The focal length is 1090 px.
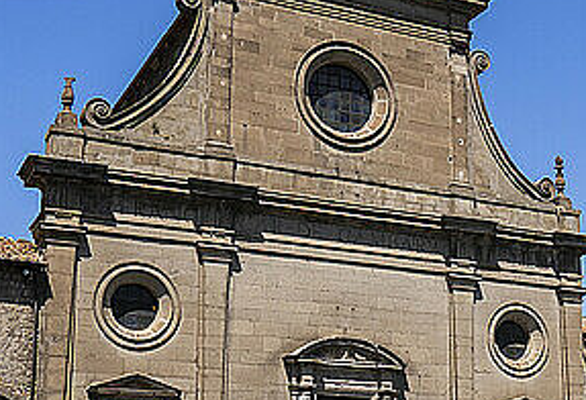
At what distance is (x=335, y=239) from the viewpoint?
34623 mm

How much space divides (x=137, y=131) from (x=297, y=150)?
5113mm

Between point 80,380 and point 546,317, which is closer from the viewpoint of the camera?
point 80,380

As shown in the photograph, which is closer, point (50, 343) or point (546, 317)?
point (50, 343)

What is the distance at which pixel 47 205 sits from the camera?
3106 centimetres

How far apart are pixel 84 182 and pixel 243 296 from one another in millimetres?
5673

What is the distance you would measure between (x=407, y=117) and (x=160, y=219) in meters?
9.64

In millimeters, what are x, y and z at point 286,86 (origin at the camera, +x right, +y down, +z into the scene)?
(-178, -3634, 35436)

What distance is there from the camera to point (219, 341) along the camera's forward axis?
1255 inches

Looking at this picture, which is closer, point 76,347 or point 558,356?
point 76,347

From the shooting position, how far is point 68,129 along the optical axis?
3200 centimetres

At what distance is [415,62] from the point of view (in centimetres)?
3784

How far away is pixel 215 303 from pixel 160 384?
2.90m

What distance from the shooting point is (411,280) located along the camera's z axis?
3539cm

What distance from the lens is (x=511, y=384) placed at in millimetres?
35835

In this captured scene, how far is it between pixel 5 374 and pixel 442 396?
13.6 m

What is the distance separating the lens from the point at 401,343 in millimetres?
34631

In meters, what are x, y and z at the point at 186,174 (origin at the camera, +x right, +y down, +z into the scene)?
(-3.16, -0.75, 33.16)

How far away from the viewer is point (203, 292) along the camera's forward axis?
3218cm

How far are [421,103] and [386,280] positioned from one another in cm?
657

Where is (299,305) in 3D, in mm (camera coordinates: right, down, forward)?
(189, 3229, 33459)
